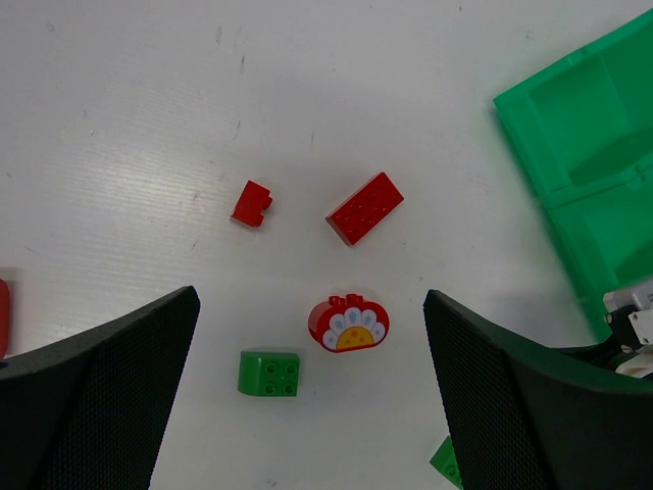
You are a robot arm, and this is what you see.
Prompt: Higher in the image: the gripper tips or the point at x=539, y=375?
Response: The gripper tips.

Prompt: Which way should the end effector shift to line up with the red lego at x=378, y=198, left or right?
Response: Right.

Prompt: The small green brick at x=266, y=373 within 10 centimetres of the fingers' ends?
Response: No.

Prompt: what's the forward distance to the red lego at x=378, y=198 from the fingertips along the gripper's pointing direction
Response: 17.0 centimetres.

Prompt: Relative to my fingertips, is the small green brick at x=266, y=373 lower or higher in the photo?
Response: Lower.

